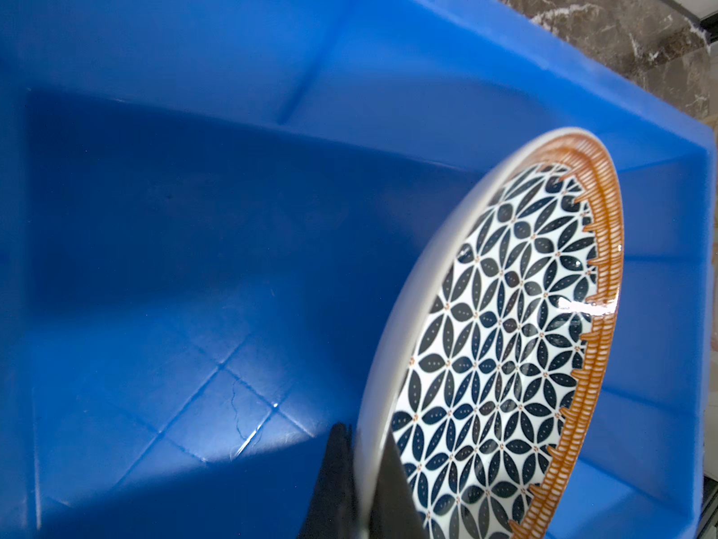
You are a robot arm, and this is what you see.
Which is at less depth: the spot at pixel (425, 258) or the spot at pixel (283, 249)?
the spot at pixel (425, 258)
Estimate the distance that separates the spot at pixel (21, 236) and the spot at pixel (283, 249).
9.6 centimetres
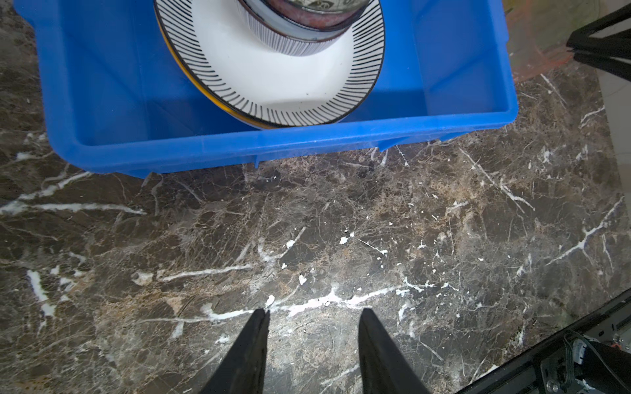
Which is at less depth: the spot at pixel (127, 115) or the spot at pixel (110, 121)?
the spot at pixel (110, 121)
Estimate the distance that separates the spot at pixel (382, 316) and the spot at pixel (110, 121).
31.2 centimetres
